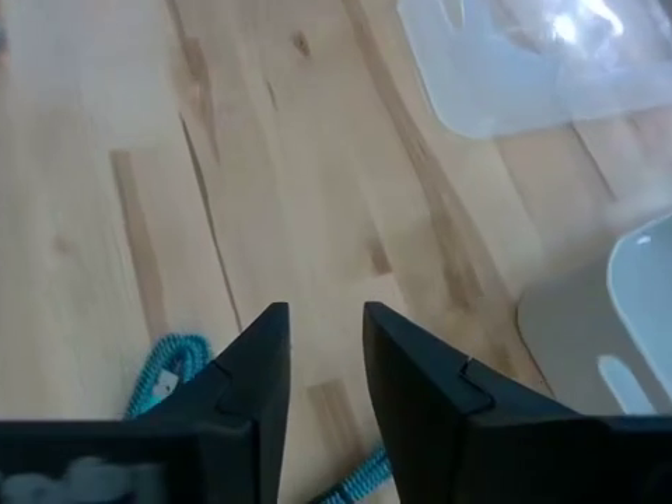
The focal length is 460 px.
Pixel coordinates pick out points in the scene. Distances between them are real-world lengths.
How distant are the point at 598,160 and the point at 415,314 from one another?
0.504ft

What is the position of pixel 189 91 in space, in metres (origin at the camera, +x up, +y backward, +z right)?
(0.096, -0.264, -0.087)

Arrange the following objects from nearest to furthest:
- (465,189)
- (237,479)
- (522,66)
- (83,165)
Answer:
1. (237,479)
2. (83,165)
3. (465,189)
4. (522,66)

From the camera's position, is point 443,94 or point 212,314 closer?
point 212,314

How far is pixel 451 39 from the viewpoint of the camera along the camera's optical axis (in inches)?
11.80

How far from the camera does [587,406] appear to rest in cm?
20.6

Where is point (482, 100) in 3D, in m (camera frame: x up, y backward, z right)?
(0.094, -0.290, 0.090)

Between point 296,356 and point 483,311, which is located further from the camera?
point 483,311

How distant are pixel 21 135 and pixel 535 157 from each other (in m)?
0.301

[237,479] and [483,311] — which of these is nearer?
[237,479]

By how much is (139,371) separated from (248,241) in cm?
8.6

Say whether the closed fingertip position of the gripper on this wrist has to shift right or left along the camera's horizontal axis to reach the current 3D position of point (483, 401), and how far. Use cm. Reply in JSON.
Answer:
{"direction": "right", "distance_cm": 2.0}

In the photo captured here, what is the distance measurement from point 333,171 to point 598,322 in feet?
0.488

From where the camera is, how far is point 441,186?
27.1 cm

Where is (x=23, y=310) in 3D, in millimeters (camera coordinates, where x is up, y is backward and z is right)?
(-30, -217, -159)

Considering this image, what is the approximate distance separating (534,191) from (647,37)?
0.148 m

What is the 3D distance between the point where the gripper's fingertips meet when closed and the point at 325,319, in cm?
13.2

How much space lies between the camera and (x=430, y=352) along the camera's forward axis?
0.272 ft

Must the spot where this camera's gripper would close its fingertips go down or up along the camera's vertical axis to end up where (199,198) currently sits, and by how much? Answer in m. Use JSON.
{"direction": "up", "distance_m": 0.048}

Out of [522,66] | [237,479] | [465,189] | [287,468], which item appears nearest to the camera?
[237,479]

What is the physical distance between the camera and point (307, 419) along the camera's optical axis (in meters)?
0.225

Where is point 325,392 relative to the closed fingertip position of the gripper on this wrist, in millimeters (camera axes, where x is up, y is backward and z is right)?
(-53, -120, -6)

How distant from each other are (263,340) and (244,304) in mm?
155

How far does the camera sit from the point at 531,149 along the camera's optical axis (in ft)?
0.939

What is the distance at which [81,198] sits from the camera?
0.236 metres

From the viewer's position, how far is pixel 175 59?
10.57 inches

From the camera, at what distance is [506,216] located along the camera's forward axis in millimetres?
272
